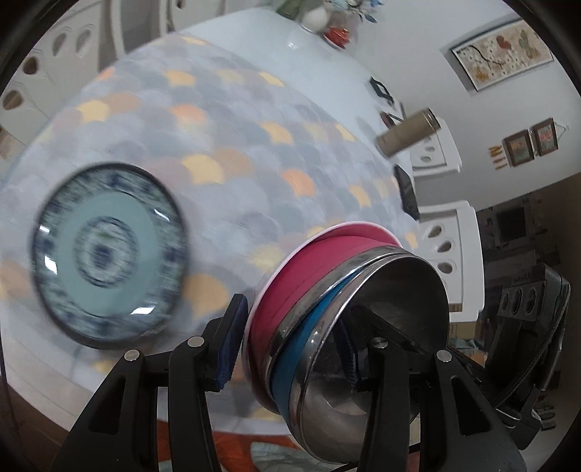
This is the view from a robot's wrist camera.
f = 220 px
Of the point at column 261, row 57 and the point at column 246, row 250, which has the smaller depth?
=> point at column 246, row 250
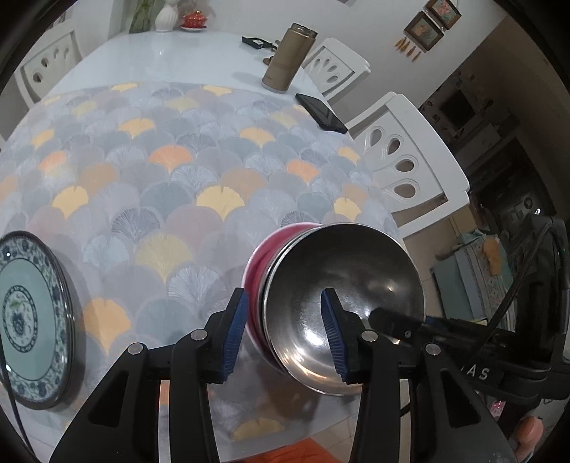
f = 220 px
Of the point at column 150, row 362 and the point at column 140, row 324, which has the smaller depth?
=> point at column 150, row 362
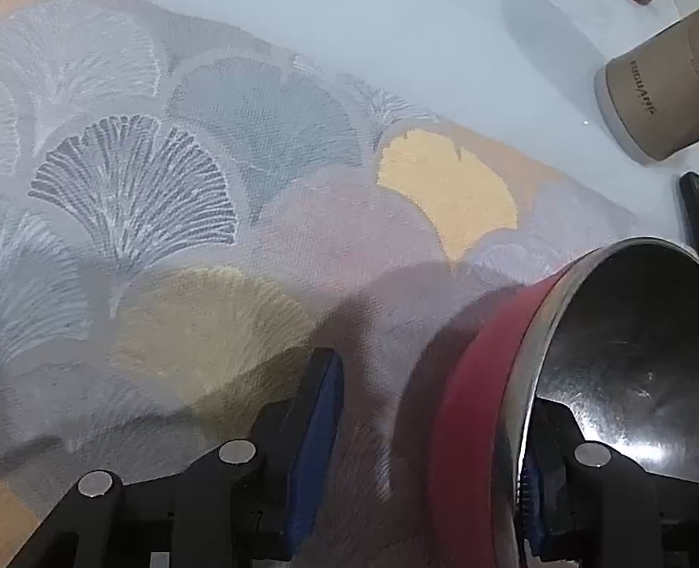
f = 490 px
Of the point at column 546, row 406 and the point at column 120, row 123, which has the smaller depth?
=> point at column 546, row 406
